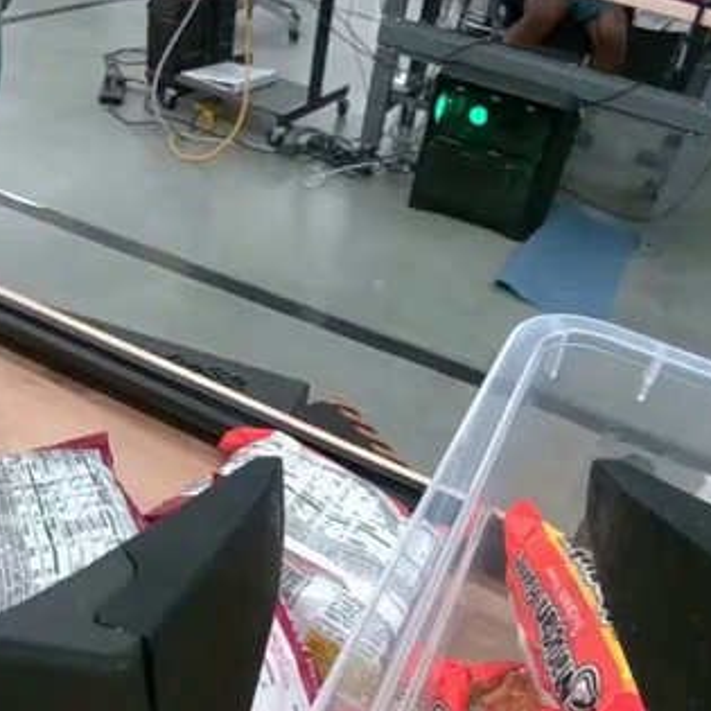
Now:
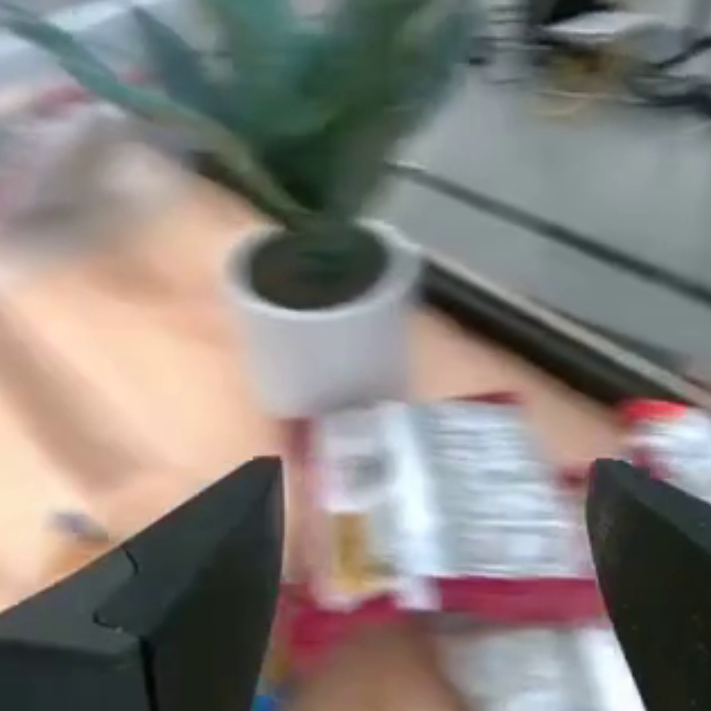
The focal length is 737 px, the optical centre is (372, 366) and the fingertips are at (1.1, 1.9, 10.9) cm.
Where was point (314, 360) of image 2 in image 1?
out of view
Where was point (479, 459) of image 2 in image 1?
[46, 512]
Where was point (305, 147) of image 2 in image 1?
out of view
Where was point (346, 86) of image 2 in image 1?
out of view
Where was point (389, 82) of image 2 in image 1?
out of view
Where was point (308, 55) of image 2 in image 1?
out of view
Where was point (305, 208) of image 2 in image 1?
out of view
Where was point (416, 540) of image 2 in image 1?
out of view
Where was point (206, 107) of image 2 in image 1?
out of view
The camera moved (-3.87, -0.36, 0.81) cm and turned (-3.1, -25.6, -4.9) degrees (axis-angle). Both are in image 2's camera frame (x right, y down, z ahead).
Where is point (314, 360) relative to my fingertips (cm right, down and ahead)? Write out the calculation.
Same point in image 1: out of view, so can't triangulate
Estimated depth ≈ 36.1 cm
Right of the camera = (x − centre x) × depth ÷ focal length = (314 − 372) × 36.1 ÷ 737 = -2.8 cm
Down from the camera = (y − centre y) × depth ÷ focal length = (360 − 366) × 36.1 ÷ 737 = -0.3 cm
From the fingertips = (right, down, depth) − fingertips = (-2.8, -0.3, 36.1) − (1.1, 1.9, 10.9) = (-3.9, -2.2, 25.2) cm
Is that point where the fingertips would close? no
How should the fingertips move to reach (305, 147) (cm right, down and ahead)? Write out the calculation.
Same point in image 1: out of view, so can't triangulate
Estimated depth ≈ 29.7 cm
Right of the camera = (x − centre x) × depth ÷ focal length = (305 − 372) × 29.7 ÷ 737 = -2.7 cm
Down from the camera = (y − centre y) × depth ÷ focal length = (147 − 366) × 29.7 ÷ 737 = -8.8 cm
From the fingertips = (right, down, depth) − fingertips = (-2.7, -8.8, 29.7) − (1.1, 1.9, 10.9) = (-3.8, -10.7, 18.8) cm
Is that point where the fingertips would close? no
